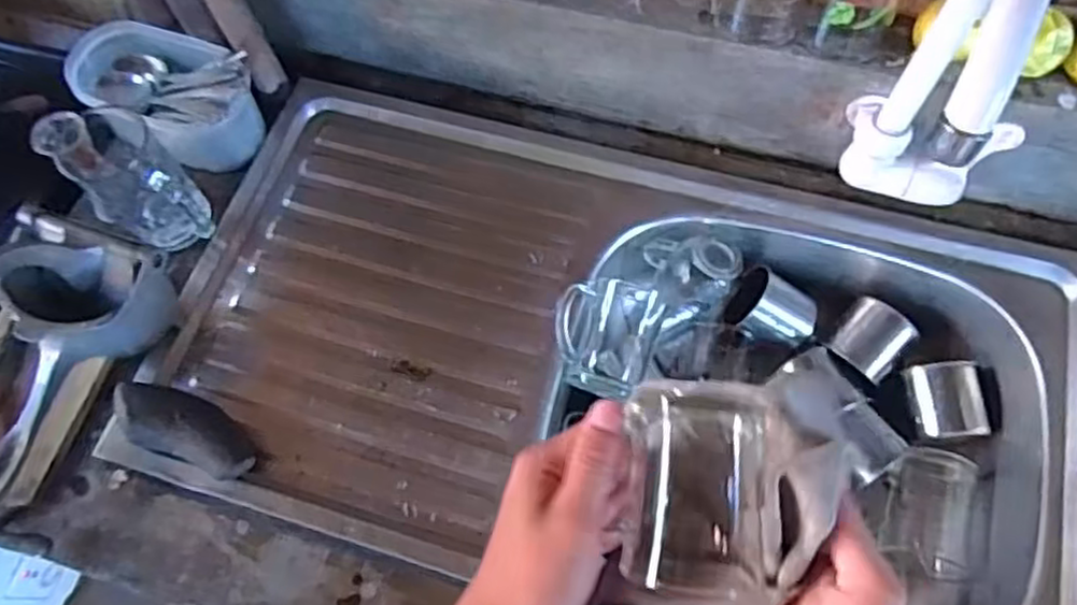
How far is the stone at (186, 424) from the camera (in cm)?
59.2
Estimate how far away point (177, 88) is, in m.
0.676
